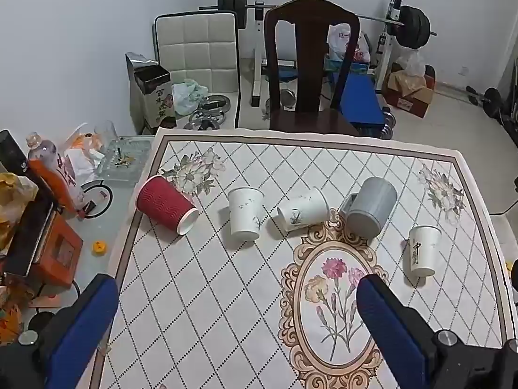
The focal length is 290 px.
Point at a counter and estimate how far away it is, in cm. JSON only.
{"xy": [233, 343], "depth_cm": 45.4}
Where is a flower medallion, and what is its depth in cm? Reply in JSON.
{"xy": [335, 310], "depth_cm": 48.1}
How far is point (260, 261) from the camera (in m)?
0.552
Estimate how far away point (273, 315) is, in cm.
48.4
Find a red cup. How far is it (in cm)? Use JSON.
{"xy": [166, 205], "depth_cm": 56.1}
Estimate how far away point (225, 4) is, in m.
1.654
